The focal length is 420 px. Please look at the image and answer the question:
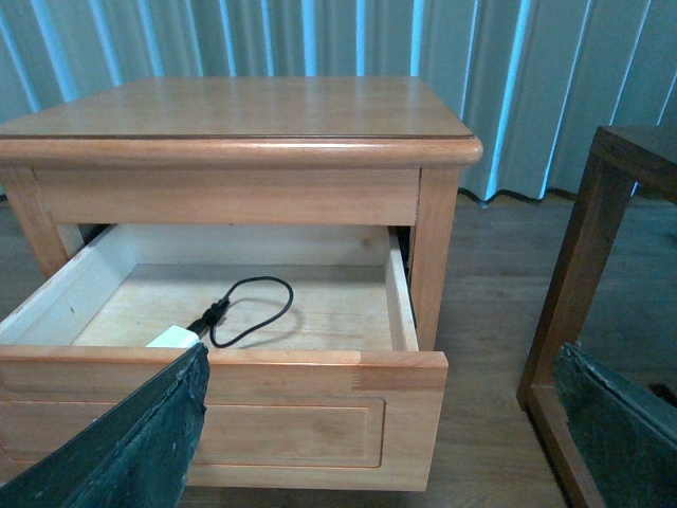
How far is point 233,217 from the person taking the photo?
1.384 ft

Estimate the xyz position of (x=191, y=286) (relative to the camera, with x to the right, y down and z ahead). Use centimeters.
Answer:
(-18.3, 3.4, 52.2)

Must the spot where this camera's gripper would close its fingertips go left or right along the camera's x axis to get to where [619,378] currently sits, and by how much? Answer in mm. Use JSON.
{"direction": "right", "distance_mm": 50}

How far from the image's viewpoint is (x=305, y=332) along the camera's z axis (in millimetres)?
449

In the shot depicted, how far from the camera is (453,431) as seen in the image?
2.212 ft

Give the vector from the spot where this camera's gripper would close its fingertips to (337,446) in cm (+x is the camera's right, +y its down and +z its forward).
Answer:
(-0.9, 11.6, 20.9)

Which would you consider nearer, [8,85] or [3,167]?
[3,167]

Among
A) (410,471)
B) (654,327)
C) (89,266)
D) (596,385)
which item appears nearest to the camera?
(596,385)

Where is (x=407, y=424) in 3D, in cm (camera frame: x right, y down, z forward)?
(4.8, 11.6, 29.5)

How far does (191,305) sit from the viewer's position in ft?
1.615

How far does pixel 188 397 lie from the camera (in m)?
0.085

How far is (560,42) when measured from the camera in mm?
1090

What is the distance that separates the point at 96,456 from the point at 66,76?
1.429 m

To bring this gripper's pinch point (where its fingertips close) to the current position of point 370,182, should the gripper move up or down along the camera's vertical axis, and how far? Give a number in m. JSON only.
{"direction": "up", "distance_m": 0.095}

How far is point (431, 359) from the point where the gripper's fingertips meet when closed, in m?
0.180

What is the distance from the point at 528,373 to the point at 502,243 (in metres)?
0.552

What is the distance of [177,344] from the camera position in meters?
0.403

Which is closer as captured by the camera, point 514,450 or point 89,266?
point 89,266

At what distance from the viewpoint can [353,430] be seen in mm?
300

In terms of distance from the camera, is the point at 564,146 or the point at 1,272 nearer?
the point at 1,272

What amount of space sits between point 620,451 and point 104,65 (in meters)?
1.396

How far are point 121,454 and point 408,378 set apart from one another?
0.226 m

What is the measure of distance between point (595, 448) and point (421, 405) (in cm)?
21.1

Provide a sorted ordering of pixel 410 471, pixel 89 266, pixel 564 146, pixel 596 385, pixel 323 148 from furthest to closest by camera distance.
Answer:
pixel 564 146
pixel 89 266
pixel 323 148
pixel 410 471
pixel 596 385

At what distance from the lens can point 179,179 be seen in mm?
401

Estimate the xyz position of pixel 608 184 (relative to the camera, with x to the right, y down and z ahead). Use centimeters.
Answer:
(32.0, -8.9, 49.6)

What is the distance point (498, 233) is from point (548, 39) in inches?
20.68
